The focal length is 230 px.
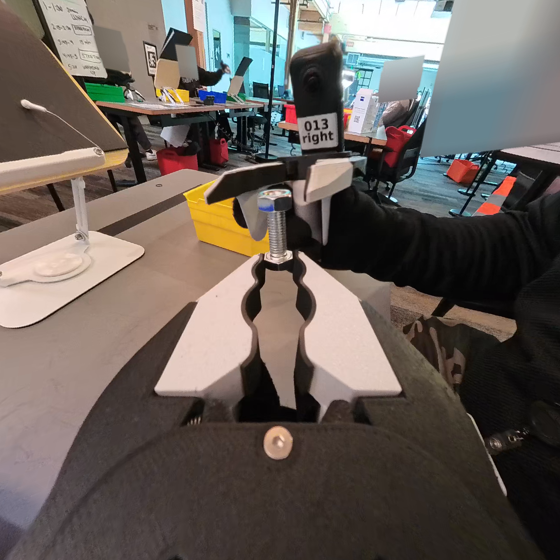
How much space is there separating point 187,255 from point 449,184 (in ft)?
15.908

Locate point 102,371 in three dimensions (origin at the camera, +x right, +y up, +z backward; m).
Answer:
(-0.210, -0.108, -0.278)

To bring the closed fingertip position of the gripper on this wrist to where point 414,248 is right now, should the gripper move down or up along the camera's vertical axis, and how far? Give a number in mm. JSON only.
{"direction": "up", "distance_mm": 24}

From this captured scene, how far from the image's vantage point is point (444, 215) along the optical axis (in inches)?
111.06

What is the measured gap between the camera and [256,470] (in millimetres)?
45

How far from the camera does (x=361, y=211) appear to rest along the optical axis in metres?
0.267

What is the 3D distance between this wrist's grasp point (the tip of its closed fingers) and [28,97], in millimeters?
452

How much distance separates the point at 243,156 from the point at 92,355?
168.00 inches

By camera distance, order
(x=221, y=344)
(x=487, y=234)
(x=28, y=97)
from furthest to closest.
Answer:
(x=28, y=97), (x=487, y=234), (x=221, y=344)

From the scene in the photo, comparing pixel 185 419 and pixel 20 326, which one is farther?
pixel 20 326

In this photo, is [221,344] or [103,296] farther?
[103,296]

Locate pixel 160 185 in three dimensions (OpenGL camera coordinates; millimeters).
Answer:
(-379, 299, -744)

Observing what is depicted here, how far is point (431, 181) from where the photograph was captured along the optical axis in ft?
12.987

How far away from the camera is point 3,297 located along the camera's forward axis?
0.341 metres

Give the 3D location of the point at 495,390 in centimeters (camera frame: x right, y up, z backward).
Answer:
(21.3, -11.0, -23.2)

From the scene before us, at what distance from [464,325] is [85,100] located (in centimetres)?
72.3

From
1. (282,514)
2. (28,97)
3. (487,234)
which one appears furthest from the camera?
(28,97)

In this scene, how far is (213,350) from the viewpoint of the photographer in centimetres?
7.4

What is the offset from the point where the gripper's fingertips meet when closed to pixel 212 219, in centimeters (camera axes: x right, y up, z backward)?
(-13.1, 10.2, -30.5)

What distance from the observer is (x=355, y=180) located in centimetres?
304.0

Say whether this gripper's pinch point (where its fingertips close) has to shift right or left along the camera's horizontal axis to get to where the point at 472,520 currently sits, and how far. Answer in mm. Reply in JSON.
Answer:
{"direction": "right", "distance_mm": 32}

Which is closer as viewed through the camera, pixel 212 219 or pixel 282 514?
pixel 282 514

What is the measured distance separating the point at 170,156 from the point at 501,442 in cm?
317.1

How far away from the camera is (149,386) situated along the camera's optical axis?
6.4cm

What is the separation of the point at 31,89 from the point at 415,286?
60.9cm

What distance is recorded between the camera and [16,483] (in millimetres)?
199
